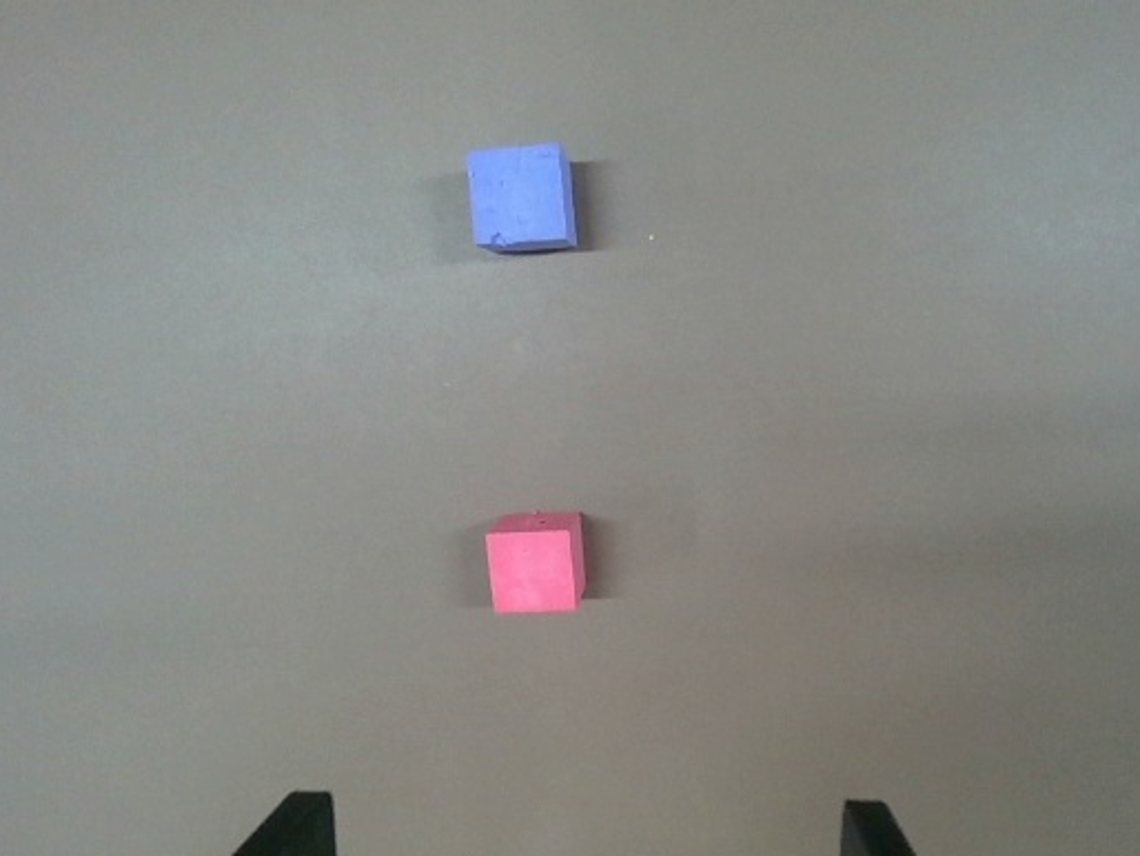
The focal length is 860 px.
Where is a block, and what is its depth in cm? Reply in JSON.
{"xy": [520, 182], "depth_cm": 55.0}
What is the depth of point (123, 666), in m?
0.697
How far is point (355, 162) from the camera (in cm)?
60.5
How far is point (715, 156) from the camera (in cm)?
59.5
